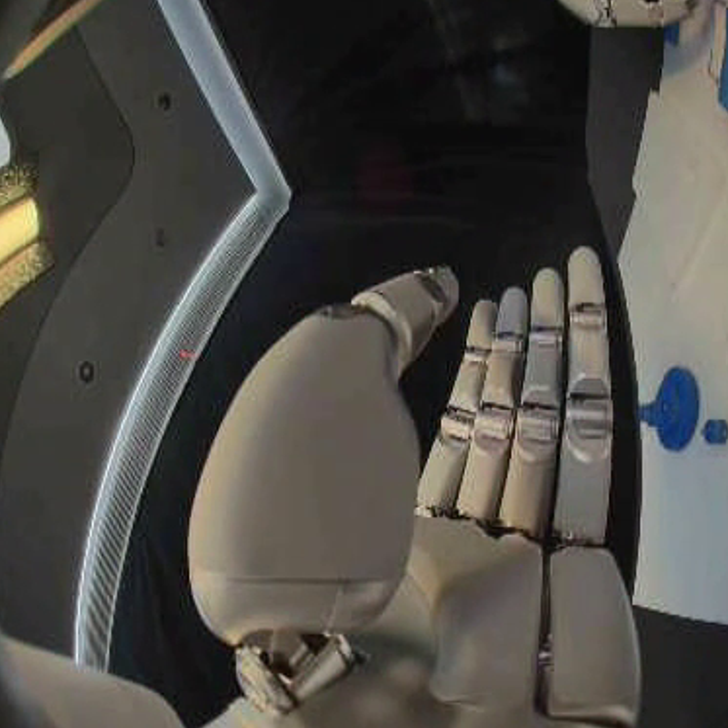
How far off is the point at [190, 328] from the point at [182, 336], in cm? roughly 5.2 cm
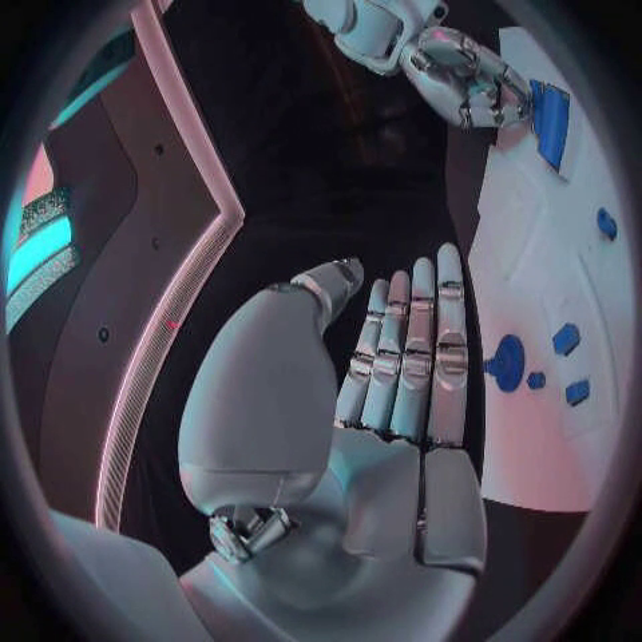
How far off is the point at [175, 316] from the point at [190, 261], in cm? roughly 35.1 cm
